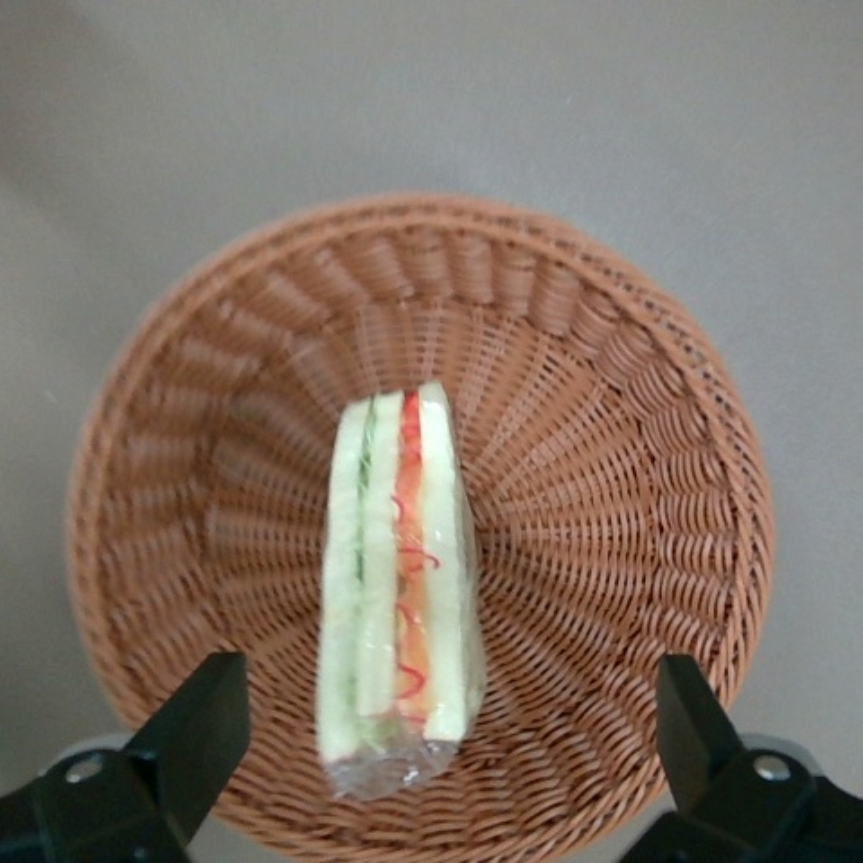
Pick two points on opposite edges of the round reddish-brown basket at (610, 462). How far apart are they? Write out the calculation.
Physical span ≈ 29.2 cm
Opposite edges: (69, 528), (772, 528)
Apparent span = 772 − 69 = 703 px
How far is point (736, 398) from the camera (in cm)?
28.6
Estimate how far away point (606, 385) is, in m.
0.332
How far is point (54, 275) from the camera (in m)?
0.330
